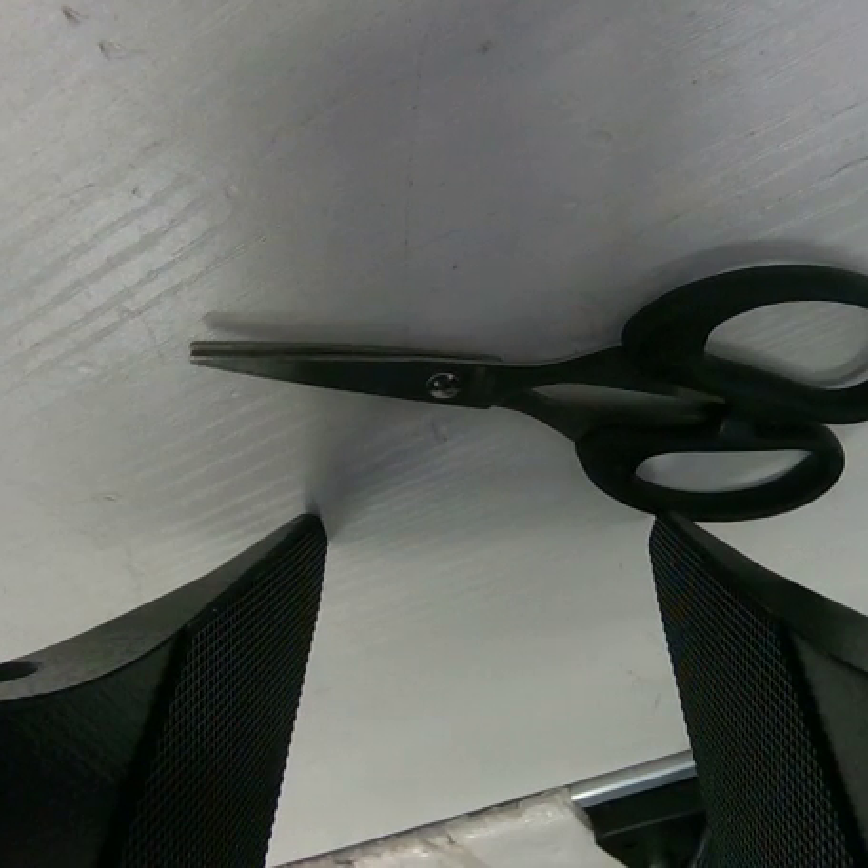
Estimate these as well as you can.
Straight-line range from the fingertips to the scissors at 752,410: 0.05 m.
